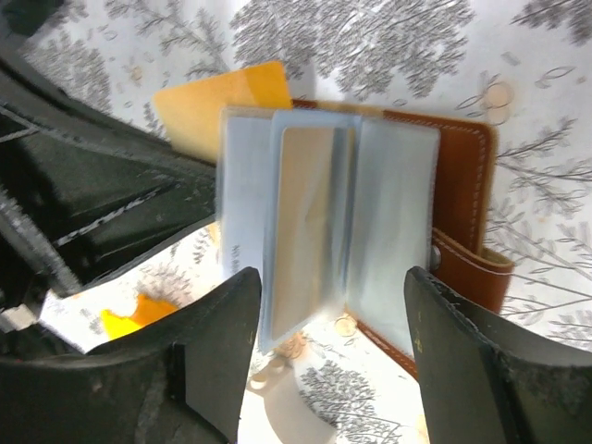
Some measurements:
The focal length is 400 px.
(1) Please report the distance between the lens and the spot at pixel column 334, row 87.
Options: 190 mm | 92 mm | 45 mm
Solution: 190 mm
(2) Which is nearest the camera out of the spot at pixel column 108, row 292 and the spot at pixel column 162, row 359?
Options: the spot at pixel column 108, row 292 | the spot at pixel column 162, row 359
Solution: the spot at pixel column 162, row 359
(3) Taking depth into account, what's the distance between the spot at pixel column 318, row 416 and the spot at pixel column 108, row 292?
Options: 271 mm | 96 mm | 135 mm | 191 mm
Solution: 191 mm
